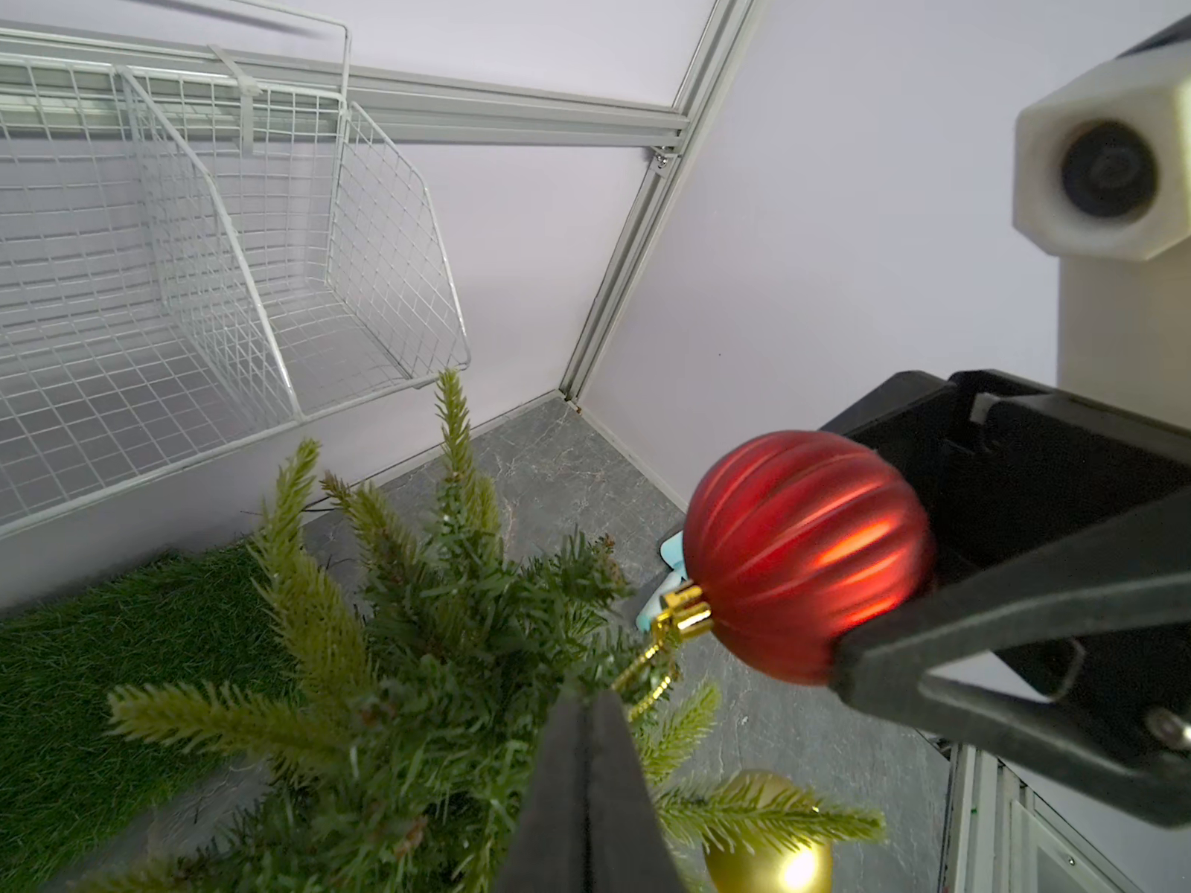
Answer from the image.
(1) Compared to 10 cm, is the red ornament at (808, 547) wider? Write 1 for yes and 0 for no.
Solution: 0
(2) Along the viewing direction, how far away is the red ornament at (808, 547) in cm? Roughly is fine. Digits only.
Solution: 10
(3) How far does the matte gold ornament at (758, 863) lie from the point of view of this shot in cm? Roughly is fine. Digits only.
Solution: 22
